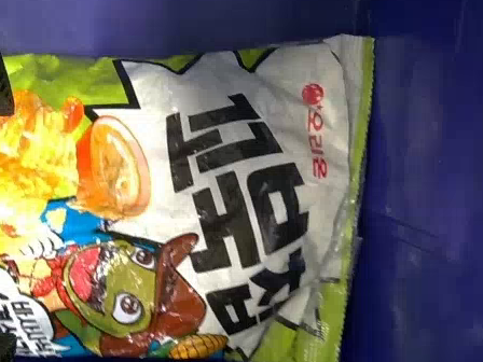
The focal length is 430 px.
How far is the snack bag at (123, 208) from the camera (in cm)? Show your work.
Actual size ≈ 13.7 cm
Edges: (117, 356), (130, 61)
Size in the image = sqrt((130 - 117)^2 + (356 - 61)^2) = 295 px
Depth = focal length * actual size / size in the image = 430 * 13.7 / 295 = 20.0 cm
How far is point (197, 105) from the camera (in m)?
0.19
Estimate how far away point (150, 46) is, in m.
0.22
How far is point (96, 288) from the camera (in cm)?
18.6
